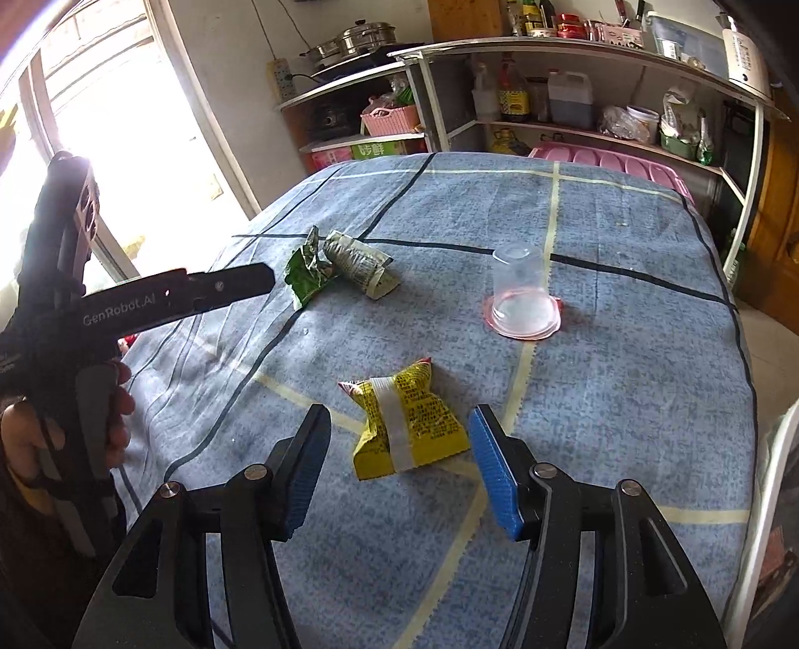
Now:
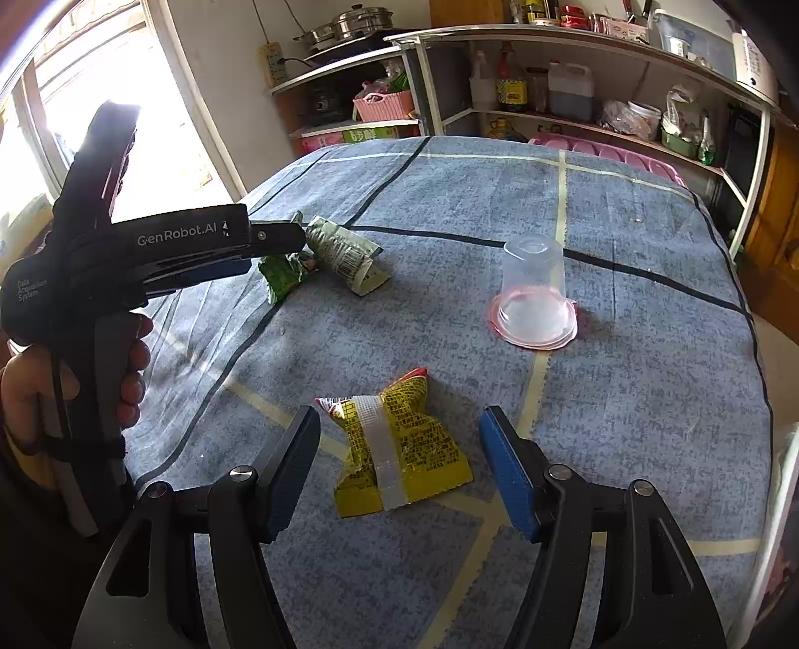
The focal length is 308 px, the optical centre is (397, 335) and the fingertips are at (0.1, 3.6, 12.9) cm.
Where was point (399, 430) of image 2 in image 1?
[407, 402]
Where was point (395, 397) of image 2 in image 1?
[404, 377]
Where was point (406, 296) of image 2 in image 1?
[413, 299]
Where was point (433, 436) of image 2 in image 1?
[435, 409]
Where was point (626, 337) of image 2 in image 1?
[606, 327]
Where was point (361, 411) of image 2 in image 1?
[377, 388]
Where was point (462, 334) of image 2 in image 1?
[461, 329]
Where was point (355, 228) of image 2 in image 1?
[368, 240]
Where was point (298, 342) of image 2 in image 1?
[320, 340]
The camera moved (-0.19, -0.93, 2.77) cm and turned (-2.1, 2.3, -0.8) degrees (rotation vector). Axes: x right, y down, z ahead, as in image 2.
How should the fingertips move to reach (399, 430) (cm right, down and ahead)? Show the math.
In image 1: (407, 402)
Lens distortion: small
Corrected for the turn = (407, 402) rotated by (2.1, -2.3, 0.8) degrees = (394, 390)
Parallax in y = 390 - 430 = -40 px
Pixels from centre = 390 - 335 = 55 px
Depth = (focal length * move down - pixels from centre * move ahead) / parallax = (308 * (-0.93) - 55 * 2.77) / (-40) = (-286.44 - 152.35) / (-40) = -438.79 / (-40) = 11.0 cm
Right of the camera = (x - centre x) * depth / focal length = (399 - 397) * 11.0 / 308 = 0.1 cm
Down from the camera = (y - centre y) * depth / focal length = (430 - 335) * 11.0 / 308 = 3.4 cm
From the fingertips = (right, down, depth) - fingertips = (0.1, 3.4, 11.0) - (0.1, 3.6, 12.9) = (0.0, -0.2, -1.9) cm
Between the fingers? yes
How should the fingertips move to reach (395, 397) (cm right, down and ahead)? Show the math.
In image 1: (404, 377)
Lens distortion: small
Corrected for the turn = (404, 377) rotated by (2.1, -2.3, 0.8) degrees = (391, 366)
Parallax in y = 366 - 397 = -31 px
Pixels from centre = 366 - 335 = 31 px
Depth = (focal length * move down - pixels from centre * move ahead) / parallax = (308 * (-0.93) - 31 * 2.77) / (-31) = (-286.44 - 85.87) / (-31) = -372.31 / (-31) = 12.0 cm
Right of the camera = (x - centre x) * depth / focal length = (395 - 397) * 12.0 / 308 = -0.1 cm
Down from the camera = (y - centre y) * depth / focal length = (397 - 335) * 12.0 / 308 = 2.4 cm
From the fingertips = (right, down, depth) - fingertips = (-0.1, 2.4, 12.0) - (0.1, 3.6, 12.9) = (-0.2, -1.2, -0.9) cm
Between the fingers? maybe
